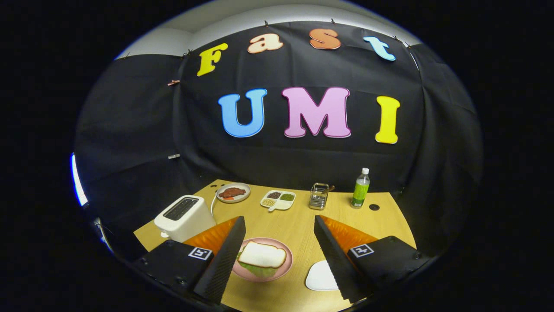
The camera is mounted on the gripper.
Is it the case that the wooden table at (298, 220) lies farther from the camera than the white toaster at (184, 216)? (Y/N)
Y
Nearer to camera: the green bottle at (360, 189), or the spot at (196, 116)? Reply in plain English.
Weighing the green bottle at (360, 189) against the spot at (196, 116) for camera distance, the nearer is the green bottle at (360, 189).
between the spot at (337, 77) and the spot at (386, 207) which is further from camera
Reply in plain English.
Of the pair the spot at (337, 77) and the spot at (386, 207), the one farther out is the spot at (337, 77).
